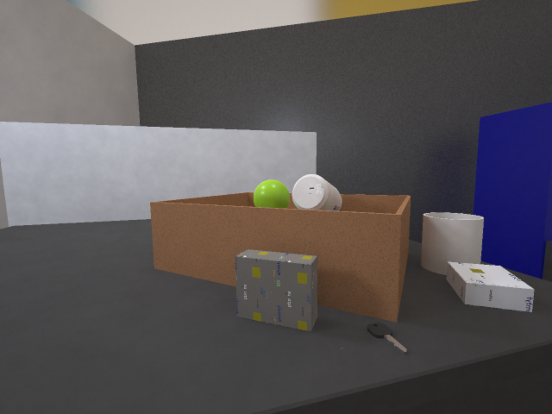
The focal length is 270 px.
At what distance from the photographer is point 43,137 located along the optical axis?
0.951 metres

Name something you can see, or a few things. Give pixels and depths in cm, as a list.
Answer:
- mug (450, 240): 42.8 cm
- box (277, 288): 29.0 cm
- key (385, 333): 27.2 cm
- jar (316, 194): 47.6 cm

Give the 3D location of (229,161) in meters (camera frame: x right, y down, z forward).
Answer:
(-0.193, -0.190, 1.131)

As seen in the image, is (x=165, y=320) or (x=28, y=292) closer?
(x=165, y=320)

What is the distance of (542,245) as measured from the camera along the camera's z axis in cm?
174.5

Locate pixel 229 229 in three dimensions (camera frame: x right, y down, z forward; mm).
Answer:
(-68, 33, 395)

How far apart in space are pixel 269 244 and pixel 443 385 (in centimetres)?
22.7

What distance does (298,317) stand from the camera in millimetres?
284

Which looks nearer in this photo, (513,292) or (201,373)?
(201,373)

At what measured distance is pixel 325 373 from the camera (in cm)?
22.3

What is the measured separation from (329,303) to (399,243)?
0.113m

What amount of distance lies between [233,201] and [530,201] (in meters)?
2.131

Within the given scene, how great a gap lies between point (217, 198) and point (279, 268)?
37.1cm

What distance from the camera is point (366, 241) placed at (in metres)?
0.304

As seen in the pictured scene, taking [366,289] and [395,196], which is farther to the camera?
[395,196]

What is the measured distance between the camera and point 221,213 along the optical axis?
39.9 centimetres

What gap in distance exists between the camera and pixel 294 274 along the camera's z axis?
28.1 centimetres

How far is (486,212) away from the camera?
6.828 ft
